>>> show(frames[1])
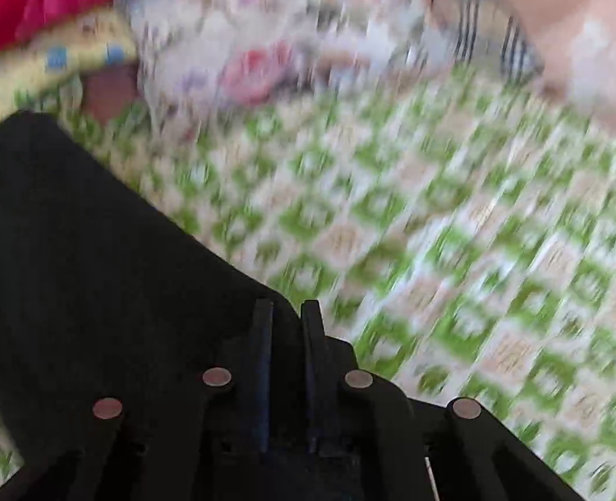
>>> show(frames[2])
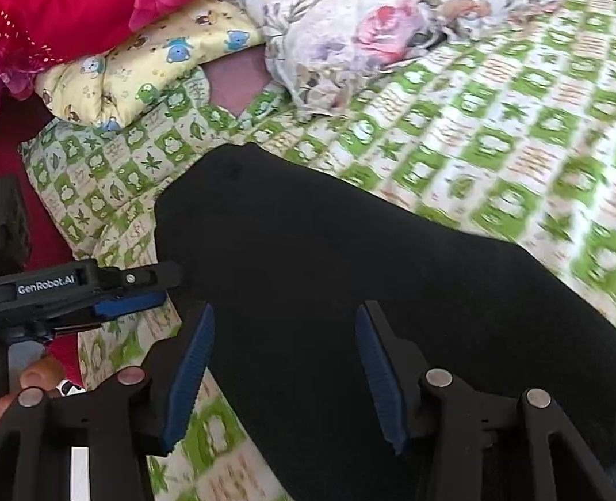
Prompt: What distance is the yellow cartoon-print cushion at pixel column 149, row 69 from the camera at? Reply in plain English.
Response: Along the camera's viewing axis, the yellow cartoon-print cushion at pixel column 149, row 69 is 13.3in out.

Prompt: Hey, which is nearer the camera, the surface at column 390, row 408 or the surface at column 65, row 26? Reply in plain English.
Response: Of the surface at column 390, row 408 and the surface at column 65, row 26, the one in front from the camera's view is the surface at column 390, row 408.

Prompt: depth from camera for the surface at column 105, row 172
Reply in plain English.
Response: From the look of it, the surface at column 105, row 172 is 16.7in from the camera.

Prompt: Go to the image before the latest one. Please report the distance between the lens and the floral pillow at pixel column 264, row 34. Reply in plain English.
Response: In camera coordinates, the floral pillow at pixel column 264, row 34 has a depth of 13.9in.

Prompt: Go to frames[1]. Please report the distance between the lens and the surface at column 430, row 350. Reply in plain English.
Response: From the lens, the surface at column 430, row 350 is about 8.9in away.

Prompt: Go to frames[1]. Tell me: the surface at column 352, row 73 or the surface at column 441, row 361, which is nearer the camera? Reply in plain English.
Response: In the depth comparison of the surface at column 352, row 73 and the surface at column 441, row 361, the closer one is the surface at column 441, row 361.

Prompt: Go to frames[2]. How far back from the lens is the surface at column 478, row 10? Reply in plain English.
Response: The camera is separated from the surface at column 478, row 10 by 12.7in.

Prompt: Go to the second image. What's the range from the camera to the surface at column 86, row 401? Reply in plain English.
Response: The surface at column 86, row 401 has a depth from the camera of 2.8in.

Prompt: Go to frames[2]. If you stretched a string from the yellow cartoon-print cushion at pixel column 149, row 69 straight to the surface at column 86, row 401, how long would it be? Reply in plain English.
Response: The distance of the yellow cartoon-print cushion at pixel column 149, row 69 from the surface at column 86, row 401 is about 15.1in.

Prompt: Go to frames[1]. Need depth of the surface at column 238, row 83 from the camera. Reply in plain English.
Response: The surface at column 238, row 83 is at a depth of 14.5in.

